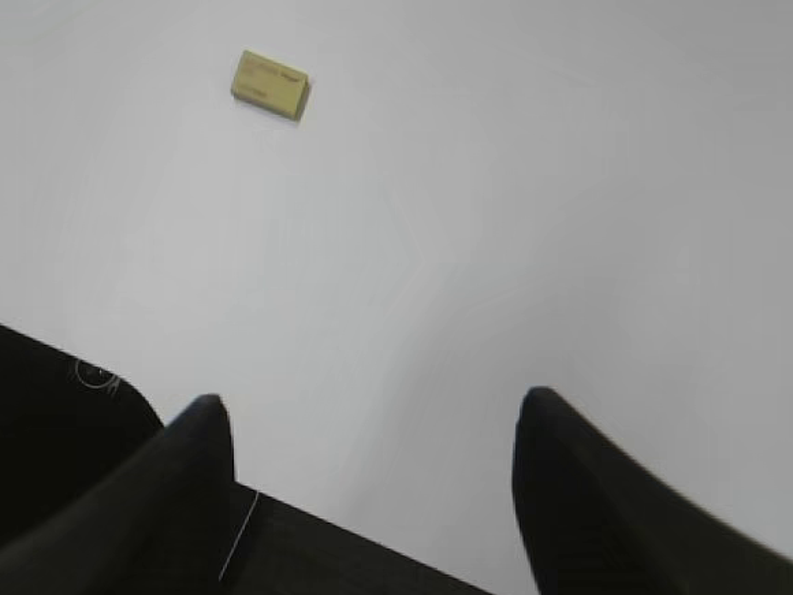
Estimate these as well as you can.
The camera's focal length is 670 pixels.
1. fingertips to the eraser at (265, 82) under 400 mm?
yes
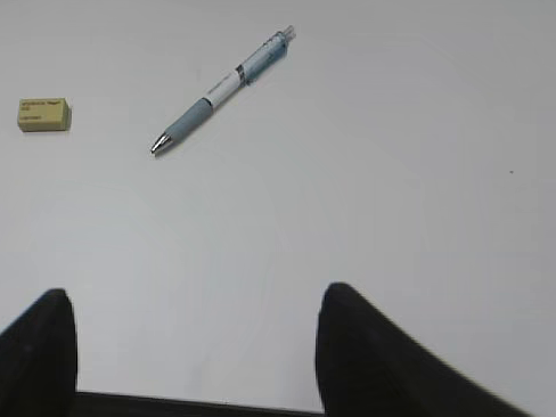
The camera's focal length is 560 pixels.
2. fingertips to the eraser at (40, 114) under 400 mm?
yes
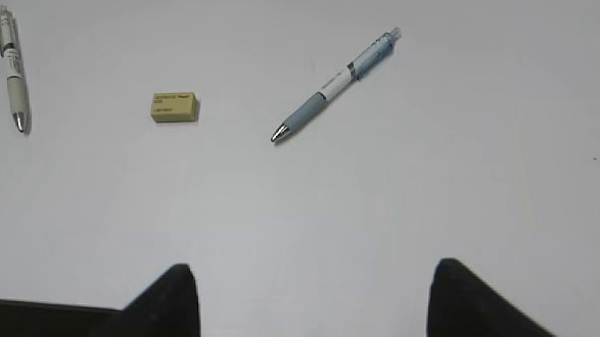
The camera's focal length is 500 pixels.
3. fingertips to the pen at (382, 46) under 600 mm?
yes
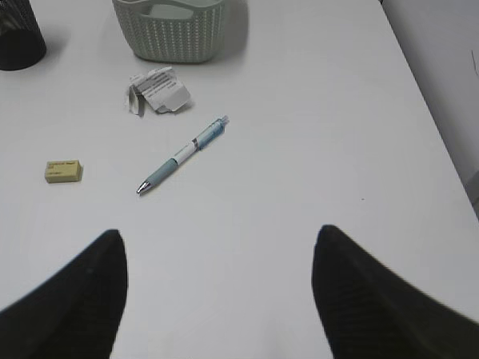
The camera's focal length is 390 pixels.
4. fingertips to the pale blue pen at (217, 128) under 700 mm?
yes
